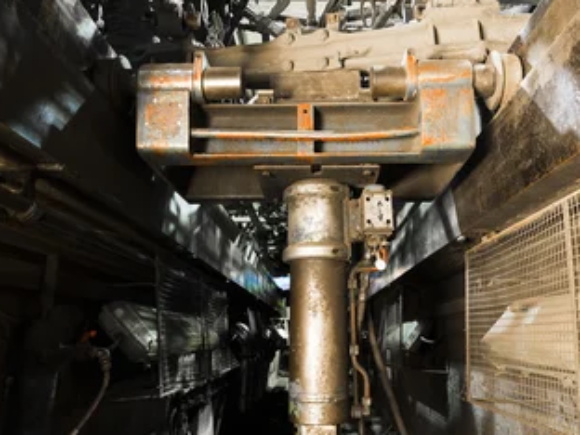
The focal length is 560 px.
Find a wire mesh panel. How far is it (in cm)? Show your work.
Position in the image: (525, 326)
Endpoints: (519, 229), (530, 421)
Span in the image = √((530 − 519)² + (421 − 229)²) = 192 px
Physical span ≈ 65.3 cm
Distance from the camera = focal length × physical span ÷ span in the image = 560 × 65.3 ÷ 192 = 190.5 cm
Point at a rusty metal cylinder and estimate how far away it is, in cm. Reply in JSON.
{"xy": [318, 309], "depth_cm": 203.8}
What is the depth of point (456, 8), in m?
1.899
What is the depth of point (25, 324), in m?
2.399
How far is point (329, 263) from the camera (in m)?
2.081
